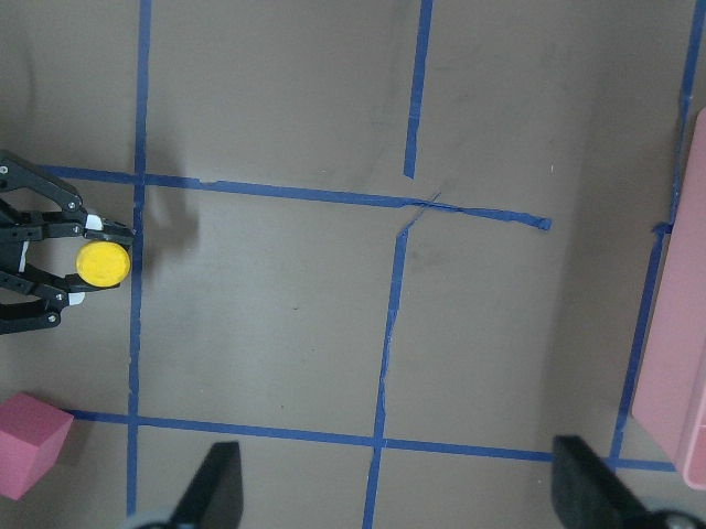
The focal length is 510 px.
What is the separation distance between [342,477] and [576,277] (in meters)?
0.300

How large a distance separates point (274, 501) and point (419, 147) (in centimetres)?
37.7

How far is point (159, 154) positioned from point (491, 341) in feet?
1.155

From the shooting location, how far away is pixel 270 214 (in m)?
0.469

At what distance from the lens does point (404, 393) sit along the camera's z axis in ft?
1.632

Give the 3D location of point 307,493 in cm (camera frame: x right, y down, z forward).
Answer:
(-4.8, 22.9, 51.6)

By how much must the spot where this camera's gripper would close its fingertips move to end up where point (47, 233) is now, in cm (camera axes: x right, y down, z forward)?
(-23.5, -8.2, 21.0)

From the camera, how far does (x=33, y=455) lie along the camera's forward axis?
0.446 meters

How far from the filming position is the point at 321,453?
508 mm

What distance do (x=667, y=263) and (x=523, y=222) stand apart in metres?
0.139

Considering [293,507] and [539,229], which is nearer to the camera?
[539,229]

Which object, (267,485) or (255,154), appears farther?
(267,485)

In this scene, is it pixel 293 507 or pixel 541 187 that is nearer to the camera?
pixel 541 187

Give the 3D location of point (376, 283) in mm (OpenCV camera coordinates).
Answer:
(21, 16, 479)

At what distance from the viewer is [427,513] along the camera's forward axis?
518 millimetres

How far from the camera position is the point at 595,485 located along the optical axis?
0.119 metres

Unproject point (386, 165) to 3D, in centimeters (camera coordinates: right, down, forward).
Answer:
(2.9, -9.1, 46.1)

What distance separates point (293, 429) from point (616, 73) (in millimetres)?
442

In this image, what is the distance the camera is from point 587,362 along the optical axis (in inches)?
19.34

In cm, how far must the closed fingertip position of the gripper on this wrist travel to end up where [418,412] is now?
35.4

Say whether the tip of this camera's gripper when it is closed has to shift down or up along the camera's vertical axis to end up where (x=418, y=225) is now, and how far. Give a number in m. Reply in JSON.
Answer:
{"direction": "up", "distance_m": 0.095}

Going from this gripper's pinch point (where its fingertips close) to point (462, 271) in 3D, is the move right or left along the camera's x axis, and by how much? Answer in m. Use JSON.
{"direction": "right", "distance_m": 0.089}

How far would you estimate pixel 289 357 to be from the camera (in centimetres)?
49.2

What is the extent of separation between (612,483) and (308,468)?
435 mm

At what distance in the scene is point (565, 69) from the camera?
446 millimetres
